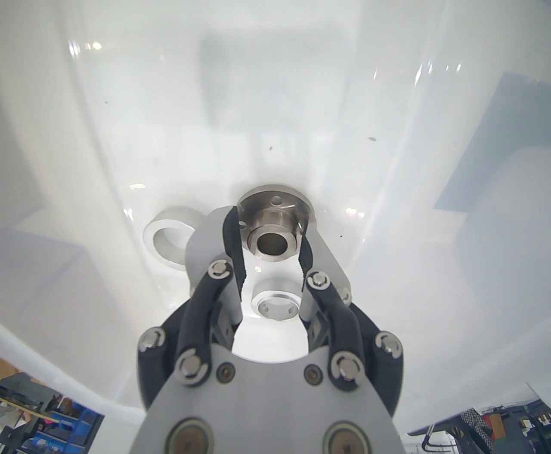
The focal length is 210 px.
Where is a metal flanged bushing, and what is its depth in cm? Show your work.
Pixel: (274, 215)
Endpoints: (272, 185), (282, 260)
Span in the image = √((282 - 272)² + (260 - 185)²) = 76 px
Actual span ≈ 4.9 cm
Depth = focal length · actual span / span in the image = 210 · 4.9 / 76 = 13.5 cm
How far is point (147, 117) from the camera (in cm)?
11.1
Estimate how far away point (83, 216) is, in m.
0.16
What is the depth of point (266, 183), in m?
0.13
